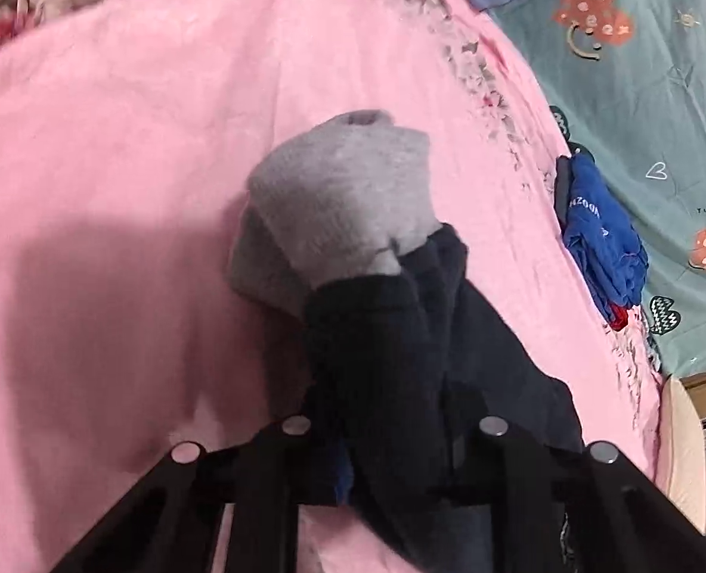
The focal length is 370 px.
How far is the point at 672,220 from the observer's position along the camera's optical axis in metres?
0.534

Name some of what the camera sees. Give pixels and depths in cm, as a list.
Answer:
- grey knit cuff (340, 195): 9.4 cm

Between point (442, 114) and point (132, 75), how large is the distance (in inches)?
9.95

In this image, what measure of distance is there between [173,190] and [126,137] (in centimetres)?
2.9

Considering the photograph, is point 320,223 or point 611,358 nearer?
point 320,223

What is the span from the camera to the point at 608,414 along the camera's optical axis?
396mm

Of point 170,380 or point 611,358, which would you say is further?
point 611,358

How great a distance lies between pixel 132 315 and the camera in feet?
0.313

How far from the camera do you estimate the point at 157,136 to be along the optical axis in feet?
0.376

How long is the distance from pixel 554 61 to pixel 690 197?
1.324 ft

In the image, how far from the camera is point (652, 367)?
751 mm

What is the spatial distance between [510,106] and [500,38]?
0.141m

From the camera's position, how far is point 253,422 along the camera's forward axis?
11.2cm

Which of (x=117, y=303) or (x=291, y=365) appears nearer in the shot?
(x=117, y=303)

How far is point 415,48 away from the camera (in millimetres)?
296

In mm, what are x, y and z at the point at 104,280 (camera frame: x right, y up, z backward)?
(-75, 1, -92)

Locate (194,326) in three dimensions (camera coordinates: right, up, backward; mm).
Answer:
(-50, -13, -108)

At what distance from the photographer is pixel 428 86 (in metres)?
0.286
